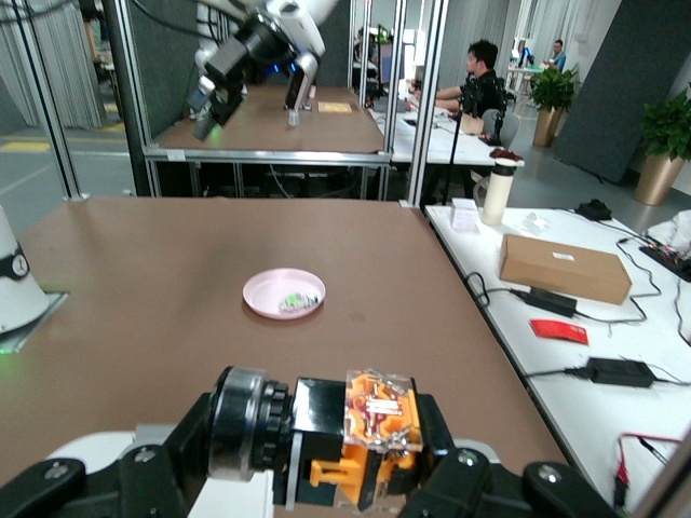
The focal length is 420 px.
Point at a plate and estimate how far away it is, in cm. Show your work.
Position in the image: (270, 286)
Endpoints: (243, 294), (325, 294)
Span in the image = 325 − 243 = 82 px
Actual span ≈ 18.3 cm
Distance = focal length × actual span / span in the image = 420 × 18.3 / 82 = 93.7 cm
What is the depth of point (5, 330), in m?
0.782
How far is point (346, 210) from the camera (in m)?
1.415
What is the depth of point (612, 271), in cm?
103.0
